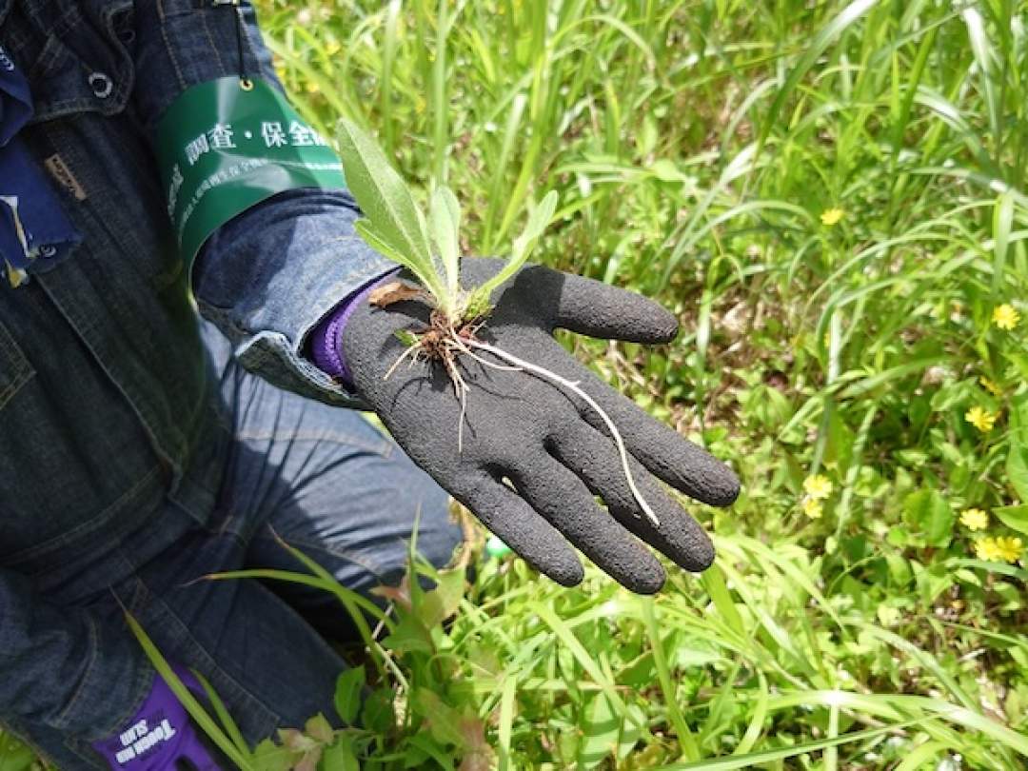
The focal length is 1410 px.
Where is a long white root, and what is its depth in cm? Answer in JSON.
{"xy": [582, 397], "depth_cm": 61.8}
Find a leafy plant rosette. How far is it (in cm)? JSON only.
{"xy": [444, 273], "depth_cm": 65.6}
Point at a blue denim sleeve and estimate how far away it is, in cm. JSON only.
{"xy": [286, 284], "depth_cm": 68.0}
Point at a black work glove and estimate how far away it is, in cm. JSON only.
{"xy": [543, 427], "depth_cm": 61.3}
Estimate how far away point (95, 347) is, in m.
0.724
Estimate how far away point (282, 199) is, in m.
0.706
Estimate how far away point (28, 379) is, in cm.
70.4
